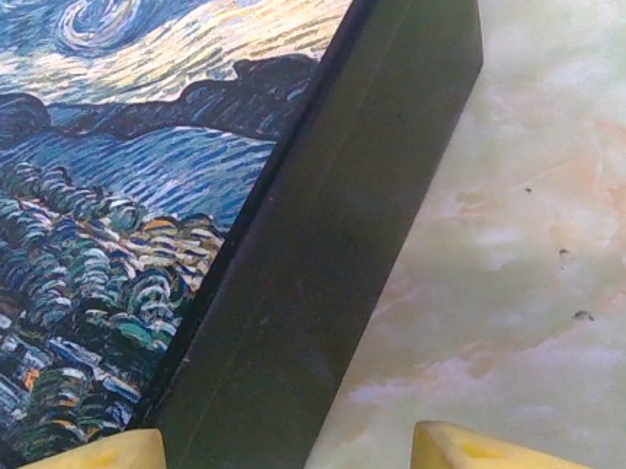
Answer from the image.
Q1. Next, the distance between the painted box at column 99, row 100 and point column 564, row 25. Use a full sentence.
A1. Going straight from the painted box at column 99, row 100 to point column 564, row 25 covers 15.8 cm.

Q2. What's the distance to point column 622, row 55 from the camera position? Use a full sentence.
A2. Looking through the camera, point column 622, row 55 is about 18.7 cm away.

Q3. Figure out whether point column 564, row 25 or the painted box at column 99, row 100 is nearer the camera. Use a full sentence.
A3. Comparing how far the painted box at column 99, row 100 and point column 564, row 25 are from the camera, the nearer is the painted box at column 99, row 100.

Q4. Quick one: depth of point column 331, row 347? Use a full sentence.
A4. The estimated depth of point column 331, row 347 from the camera is 15.5 cm.

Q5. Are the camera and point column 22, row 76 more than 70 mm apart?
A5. Yes.

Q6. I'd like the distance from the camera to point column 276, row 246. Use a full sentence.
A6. Relative to the camera, point column 276, row 246 sits at a depth of 11.0 cm.

